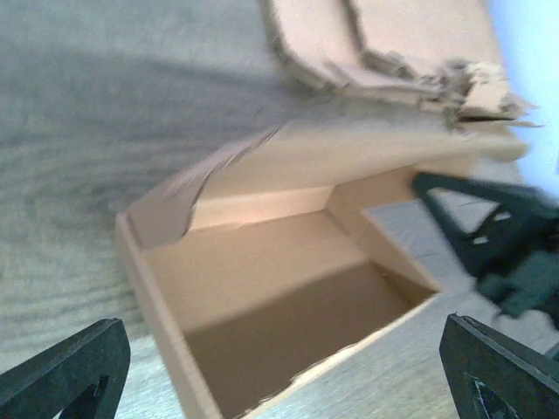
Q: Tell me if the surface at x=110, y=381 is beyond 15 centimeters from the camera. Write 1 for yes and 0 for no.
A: 0
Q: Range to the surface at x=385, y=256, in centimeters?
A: Looks like 29.7 centimeters.
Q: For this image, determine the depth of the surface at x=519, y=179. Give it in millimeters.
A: Depth: 624 millimeters.
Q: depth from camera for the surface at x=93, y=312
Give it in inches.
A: It's about 8.7 inches away.
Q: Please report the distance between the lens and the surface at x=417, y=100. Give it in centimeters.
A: It's 48.0 centimeters away.
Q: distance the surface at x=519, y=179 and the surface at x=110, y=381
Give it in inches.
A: My estimate is 28.7 inches.
